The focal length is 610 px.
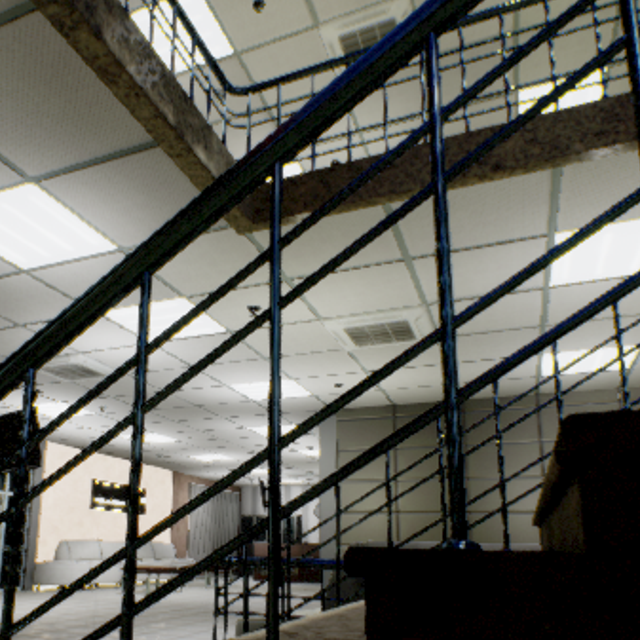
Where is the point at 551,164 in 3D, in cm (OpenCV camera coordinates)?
(127, -84, 386)

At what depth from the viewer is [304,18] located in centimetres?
740

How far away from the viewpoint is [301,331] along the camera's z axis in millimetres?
6547

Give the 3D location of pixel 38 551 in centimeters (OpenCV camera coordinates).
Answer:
(-616, 508, 1202)

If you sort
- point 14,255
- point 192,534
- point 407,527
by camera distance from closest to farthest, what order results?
point 14,255, point 407,527, point 192,534

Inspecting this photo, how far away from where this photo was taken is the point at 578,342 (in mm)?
7136

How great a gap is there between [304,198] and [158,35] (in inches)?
173

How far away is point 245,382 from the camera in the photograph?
27.6 feet

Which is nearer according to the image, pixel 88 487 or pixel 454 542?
pixel 454 542

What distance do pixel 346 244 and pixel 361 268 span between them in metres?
0.45

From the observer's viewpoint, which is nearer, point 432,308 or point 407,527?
point 432,308

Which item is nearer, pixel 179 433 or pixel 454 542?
pixel 454 542

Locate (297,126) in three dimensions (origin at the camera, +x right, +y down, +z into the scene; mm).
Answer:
(-53, -354, 1219)

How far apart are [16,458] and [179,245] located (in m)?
0.57

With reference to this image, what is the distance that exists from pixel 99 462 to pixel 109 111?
1304cm

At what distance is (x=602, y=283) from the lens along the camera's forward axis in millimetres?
5685

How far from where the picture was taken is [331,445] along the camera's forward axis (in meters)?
9.83

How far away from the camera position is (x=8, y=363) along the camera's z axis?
1.25m

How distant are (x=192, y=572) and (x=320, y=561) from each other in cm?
282

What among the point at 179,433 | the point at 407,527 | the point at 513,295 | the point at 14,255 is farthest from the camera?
the point at 179,433

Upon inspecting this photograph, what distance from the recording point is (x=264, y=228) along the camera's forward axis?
14.3 feet

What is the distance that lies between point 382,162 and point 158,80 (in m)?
2.46

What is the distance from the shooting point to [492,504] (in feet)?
29.2
